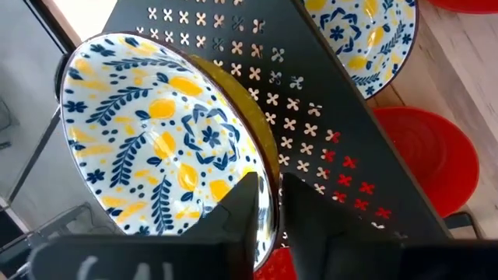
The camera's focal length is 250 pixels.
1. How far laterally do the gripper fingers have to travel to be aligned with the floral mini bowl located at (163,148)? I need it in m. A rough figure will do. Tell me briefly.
0.07 meters to the left, roughly.
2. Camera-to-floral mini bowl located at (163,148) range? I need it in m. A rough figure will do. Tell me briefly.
Roughly 0.17 meters from the viewpoint.
